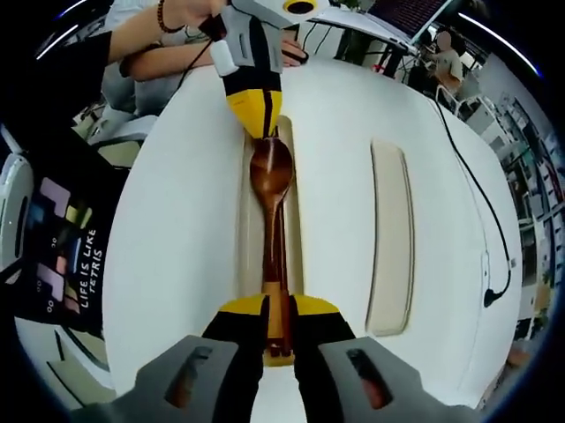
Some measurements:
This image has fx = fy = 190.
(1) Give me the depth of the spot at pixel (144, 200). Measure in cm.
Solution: 16.2 centimetres
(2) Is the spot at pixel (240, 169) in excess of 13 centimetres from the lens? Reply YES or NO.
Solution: YES
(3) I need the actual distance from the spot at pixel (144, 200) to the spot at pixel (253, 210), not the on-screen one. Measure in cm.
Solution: 12.4 centimetres
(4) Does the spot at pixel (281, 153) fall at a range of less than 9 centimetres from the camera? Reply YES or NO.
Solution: NO
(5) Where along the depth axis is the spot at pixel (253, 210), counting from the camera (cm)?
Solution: 16.8 centimetres
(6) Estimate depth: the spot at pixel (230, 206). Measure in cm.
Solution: 16.9 centimetres
